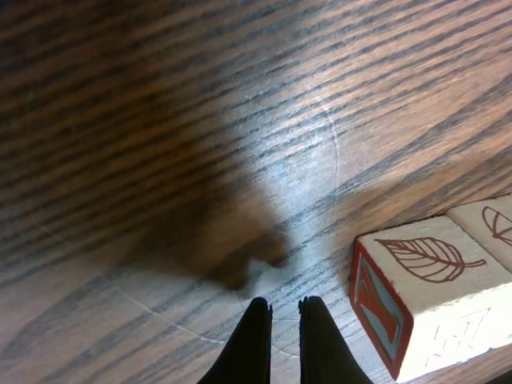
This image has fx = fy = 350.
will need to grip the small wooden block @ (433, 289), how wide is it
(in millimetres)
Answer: 41mm
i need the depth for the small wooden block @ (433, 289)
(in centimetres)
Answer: 8.2cm
